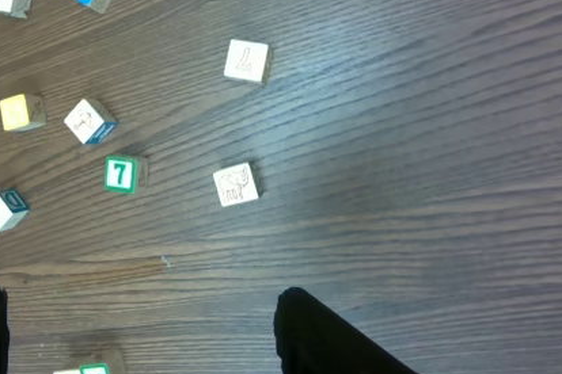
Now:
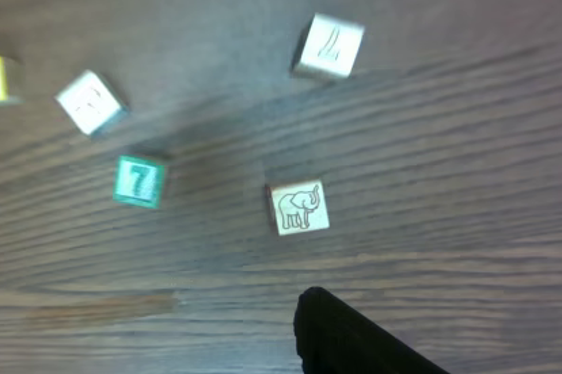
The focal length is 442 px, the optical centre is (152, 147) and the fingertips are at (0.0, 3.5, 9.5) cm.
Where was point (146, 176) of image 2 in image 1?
[125, 170]
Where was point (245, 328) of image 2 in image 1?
[215, 284]
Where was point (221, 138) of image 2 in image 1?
[184, 138]
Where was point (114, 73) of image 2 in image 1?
[105, 97]
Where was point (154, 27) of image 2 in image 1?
[129, 60]
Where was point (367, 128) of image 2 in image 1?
[293, 119]
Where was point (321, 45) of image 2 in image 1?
[237, 61]
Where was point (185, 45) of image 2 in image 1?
[152, 70]
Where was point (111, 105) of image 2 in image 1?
[99, 121]
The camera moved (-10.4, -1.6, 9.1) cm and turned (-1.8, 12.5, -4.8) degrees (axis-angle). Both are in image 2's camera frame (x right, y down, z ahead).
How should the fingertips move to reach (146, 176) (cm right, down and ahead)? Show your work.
Match in image 1: (125, 170)
Lens distortion: small
Corrected for the turn = (125, 170) rotated by (1.8, -12.5, 4.8) degrees = (24, 150)
Parallax in x = 24 − 146 = -122 px
Pixels from centre = 24 − 152 = -128 px
Depth = (focal length × move right − pixels from centre × move ahead) / parallax = (442 × (-10.4) − (-128) × 9.1) / (-122) = (-4596.8 − (-1164.8)) / (-122) = -3432 / (-122) = 28.1 cm
Right of the camera = (x − centre x) × depth / focal length = (146 − 152) × 28.1 / 442 = -0.4 cm
Down from the camera = (y − centre y) × depth / focal length = (176 − 147) × 28.1 / 442 = 1.8 cm
From the fingertips = (right, down, depth) − fingertips = (-0.4, 1.8, 28.1) − (0.0, 3.5, 9.5) = (-0.4, -1.7, 18.6) cm
Between the fingers? no
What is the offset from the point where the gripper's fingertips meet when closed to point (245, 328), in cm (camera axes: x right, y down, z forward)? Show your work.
Match in image 1: (215, 284)
Lens distortion: small
Corrected for the turn = (215, 284) rotated by (1.8, -12.5, 4.8) degrees = (107, 269)
Parallax in x = 107 − 245 = -138 px
Pixels from centre = 107 − 152 = -45 px
Depth = (focal length × move right − pixels from centre × move ahead) / parallax = (442 × (-10.4) − (-45) × 9.1) / (-138) = (-4596.8 − (-409.5)) / (-138) = -4187.3 / (-138) = 30.3 cm
Right of the camera ≈ 6.4 cm
Down from the camera ≈ 12.6 cm
From the fingertips = (right, down, depth) − fingertips = (6.4, 12.6, 30.3) − (0.0, 3.5, 9.5) = (6.4, 9.1, 20.8) cm
Between the fingers? no
